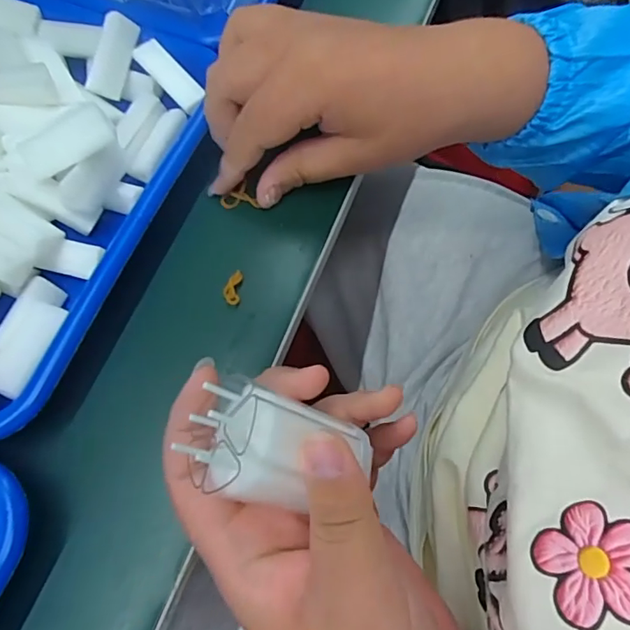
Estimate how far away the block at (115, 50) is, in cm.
29.4
